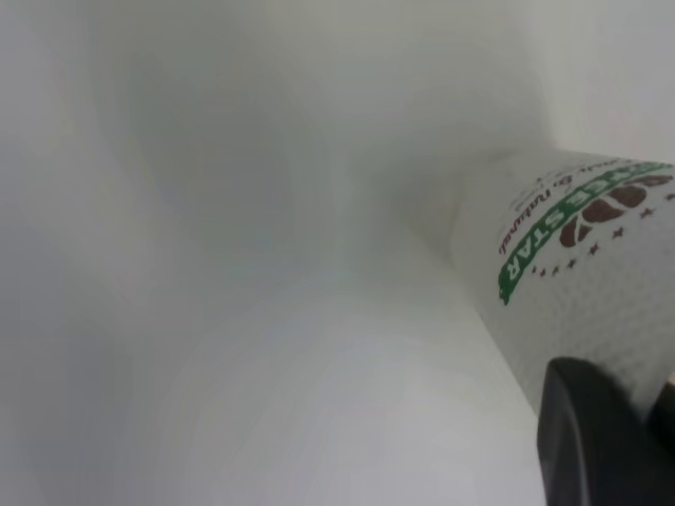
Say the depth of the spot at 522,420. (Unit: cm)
The depth is 27.8 centimetres.
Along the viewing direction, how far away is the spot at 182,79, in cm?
The spot at 182,79 sits about 24.2 centimetres away.
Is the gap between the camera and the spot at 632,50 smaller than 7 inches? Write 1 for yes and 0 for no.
0
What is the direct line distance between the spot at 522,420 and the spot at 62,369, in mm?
Just about 188 millimetres.
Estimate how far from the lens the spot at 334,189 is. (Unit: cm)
Looks like 25.5 centimetres.
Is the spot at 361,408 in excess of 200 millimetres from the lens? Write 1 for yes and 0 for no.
1
